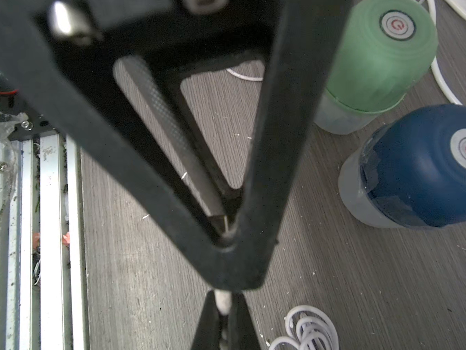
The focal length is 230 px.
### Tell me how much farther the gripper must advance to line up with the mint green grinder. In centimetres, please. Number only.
13.9

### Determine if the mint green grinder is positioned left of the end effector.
Nope.

